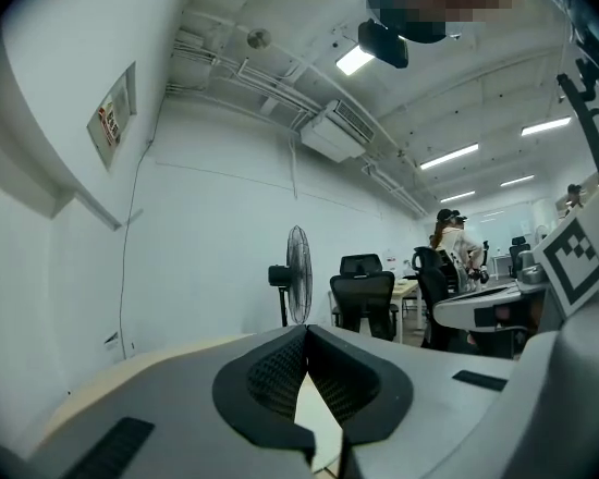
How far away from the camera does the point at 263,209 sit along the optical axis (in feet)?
6.297

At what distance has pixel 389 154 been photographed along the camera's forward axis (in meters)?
3.415

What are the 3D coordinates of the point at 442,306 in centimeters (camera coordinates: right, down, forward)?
(14.8, 6.9, 12.9)

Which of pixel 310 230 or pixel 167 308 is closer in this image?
pixel 167 308

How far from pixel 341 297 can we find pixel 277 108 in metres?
2.698

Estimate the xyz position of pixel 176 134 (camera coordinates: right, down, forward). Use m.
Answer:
(-1.340, -1.147, 1.373)

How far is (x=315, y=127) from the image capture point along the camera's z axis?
2.050 m

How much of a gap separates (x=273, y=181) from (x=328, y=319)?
209.2cm

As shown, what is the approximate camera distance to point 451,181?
4.176 meters

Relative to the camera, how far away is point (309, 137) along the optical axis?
2219 millimetres

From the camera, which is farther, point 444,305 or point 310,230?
point 310,230

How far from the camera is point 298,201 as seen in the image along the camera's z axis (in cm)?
229.0

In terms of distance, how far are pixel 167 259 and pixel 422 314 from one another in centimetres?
335.8

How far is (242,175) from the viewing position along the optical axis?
5.973 ft

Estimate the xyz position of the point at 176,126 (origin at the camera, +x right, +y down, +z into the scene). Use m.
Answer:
(-1.369, -1.256, 1.370)

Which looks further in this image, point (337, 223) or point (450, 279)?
point (337, 223)

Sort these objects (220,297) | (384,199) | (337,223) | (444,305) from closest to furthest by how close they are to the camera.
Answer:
(444,305)
(220,297)
(337,223)
(384,199)

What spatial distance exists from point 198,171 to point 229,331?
166.4cm

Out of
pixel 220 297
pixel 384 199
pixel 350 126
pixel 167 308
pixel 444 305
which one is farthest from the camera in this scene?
pixel 384 199

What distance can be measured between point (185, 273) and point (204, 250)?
0.272 m

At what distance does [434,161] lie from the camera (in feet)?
8.977

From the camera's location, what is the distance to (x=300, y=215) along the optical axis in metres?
2.261

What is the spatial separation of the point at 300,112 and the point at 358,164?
6.745 feet
